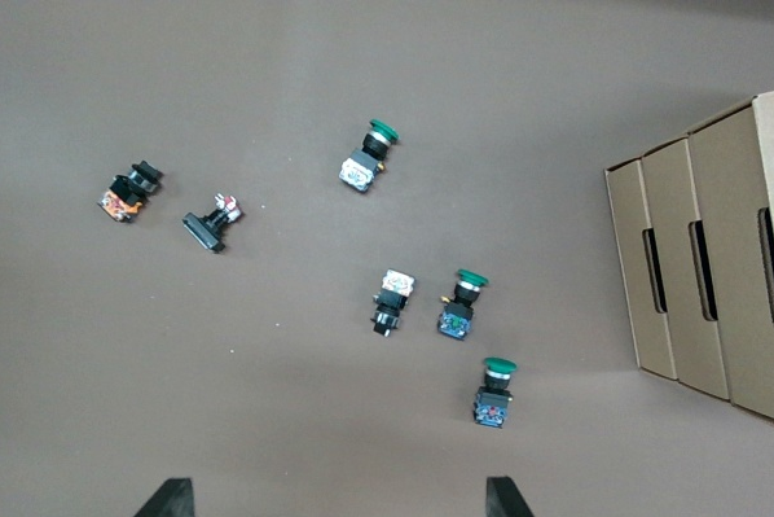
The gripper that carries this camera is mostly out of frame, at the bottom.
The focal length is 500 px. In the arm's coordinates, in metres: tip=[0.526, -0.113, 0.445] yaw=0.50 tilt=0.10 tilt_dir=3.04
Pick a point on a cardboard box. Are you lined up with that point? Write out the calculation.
Cardboard box: at (678, 227)
Going straight down, the gripper lands at: (392, 340)
Gap right in the image ≈ 0.269 m
Gap up in the image ≈ 0.116 m
Image right, in the arm's axes = (cos(yaw), sin(yaw)) = (cos(0.50), sin(0.50)) = (0.878, 0.479)
Image up, in the arm's axes = (-sin(yaw), cos(yaw)) = (-0.479, 0.878)
Move = gap right · image right + gap up · image up = 0.269 · (0.878, 0.479) + 0.116 · (-0.479, 0.878) = (0.181, 0.231) m
New position = tip + move = (0.526, -0.113) + (0.181, 0.231) = (0.707, 0.118) m
Length of the move = √(0.181² + 0.231²) = 0.293 m
Lined up (within 0.02 m)? 0.293 ≥ 0.02, so no
